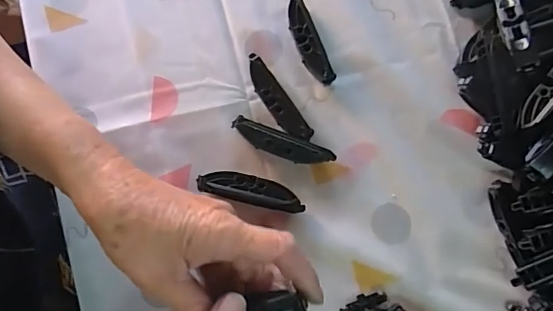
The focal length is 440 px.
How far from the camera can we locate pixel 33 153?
265 millimetres

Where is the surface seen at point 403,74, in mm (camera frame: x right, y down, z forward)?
(104, -67, 367)

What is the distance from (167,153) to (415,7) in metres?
0.240

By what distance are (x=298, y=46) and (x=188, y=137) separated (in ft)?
0.376

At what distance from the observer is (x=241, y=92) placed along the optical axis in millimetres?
360

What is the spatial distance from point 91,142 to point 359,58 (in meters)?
0.218

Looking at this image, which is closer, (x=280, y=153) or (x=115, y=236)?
(x=115, y=236)

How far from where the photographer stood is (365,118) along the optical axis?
36.0 centimetres

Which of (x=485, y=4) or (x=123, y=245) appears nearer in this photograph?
(x=123, y=245)

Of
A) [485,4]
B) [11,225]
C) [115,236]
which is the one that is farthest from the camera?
[485,4]

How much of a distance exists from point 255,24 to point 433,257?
0.234 meters

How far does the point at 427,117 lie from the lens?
36.0 cm

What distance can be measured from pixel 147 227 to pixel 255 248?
62mm

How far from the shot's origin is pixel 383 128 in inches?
14.10

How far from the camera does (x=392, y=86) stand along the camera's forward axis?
14.34 inches

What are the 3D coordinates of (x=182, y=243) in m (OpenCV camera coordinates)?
(-0.054, 0.050, 0.250)

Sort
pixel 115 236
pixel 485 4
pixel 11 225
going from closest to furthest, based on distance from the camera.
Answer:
pixel 115 236
pixel 11 225
pixel 485 4

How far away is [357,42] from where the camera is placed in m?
0.365

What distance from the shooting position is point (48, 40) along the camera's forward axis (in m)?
0.358

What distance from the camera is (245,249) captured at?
25.5 cm

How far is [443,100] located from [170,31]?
0.756ft

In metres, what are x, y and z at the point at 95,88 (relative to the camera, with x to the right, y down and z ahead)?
(-0.148, -0.055, 0.355)
